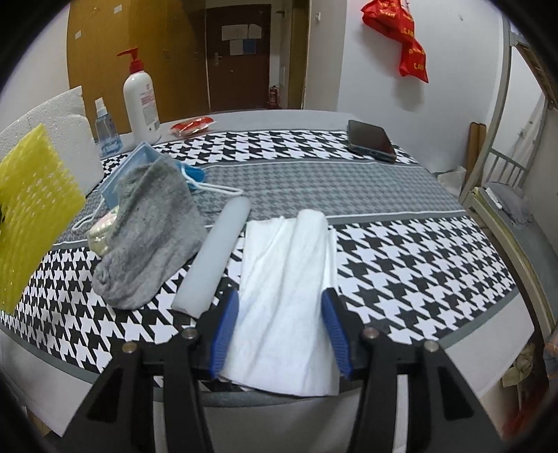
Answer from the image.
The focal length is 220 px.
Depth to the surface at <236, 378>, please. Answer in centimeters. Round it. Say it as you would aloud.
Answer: Nine centimetres.
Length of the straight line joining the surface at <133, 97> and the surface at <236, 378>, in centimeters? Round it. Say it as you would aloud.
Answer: Forty centimetres.
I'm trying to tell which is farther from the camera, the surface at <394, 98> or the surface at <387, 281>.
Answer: The surface at <394, 98>.
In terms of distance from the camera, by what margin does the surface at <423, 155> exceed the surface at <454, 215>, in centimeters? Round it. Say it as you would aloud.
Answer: One hundred fifteen centimetres.
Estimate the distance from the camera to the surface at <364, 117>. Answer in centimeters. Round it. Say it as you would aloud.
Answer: One hundred thirteen centimetres.
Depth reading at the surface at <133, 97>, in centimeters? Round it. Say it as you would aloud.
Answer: Twenty-three centimetres.
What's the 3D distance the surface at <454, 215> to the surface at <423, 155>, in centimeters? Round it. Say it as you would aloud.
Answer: One hundred sixty-three centimetres.
